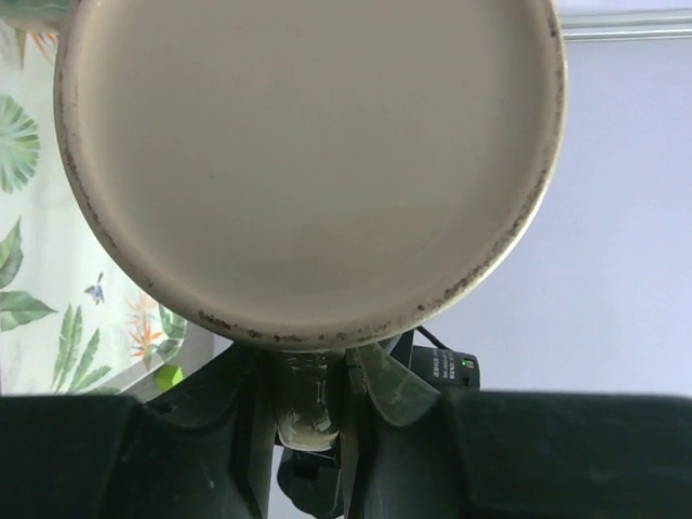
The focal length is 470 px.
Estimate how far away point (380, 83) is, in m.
0.096
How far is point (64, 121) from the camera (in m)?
0.094
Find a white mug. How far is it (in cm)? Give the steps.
Pixel: (310, 143)
Opposite edges: (67, 175), (550, 175)
Size in pixels = 550 − 67 = 483 px
Real size ≈ 9.6 cm
Distance from the camera = focal length × real size / size in pixels = 470 × 9.6 / 483 = 9.3 cm
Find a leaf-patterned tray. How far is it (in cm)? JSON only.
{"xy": [84, 335], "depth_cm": 44.2}
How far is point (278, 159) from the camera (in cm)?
9.6
